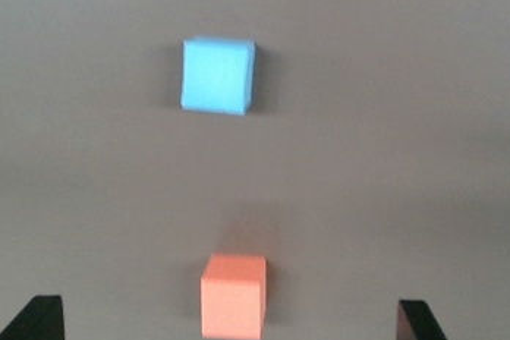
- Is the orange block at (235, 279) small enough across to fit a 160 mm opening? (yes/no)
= Yes
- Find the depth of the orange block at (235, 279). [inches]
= 23.0
